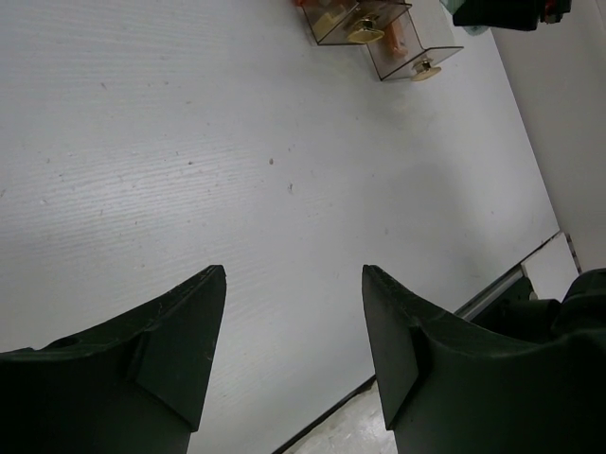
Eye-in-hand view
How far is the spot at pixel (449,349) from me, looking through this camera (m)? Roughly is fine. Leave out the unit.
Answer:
0.06
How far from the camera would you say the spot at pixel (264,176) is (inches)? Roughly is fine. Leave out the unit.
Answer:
12
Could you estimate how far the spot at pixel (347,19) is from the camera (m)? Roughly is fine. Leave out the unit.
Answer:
0.35
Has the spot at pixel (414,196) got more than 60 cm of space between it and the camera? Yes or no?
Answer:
no
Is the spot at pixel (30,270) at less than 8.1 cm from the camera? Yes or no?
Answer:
no
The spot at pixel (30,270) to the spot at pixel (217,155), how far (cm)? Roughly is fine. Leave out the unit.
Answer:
14
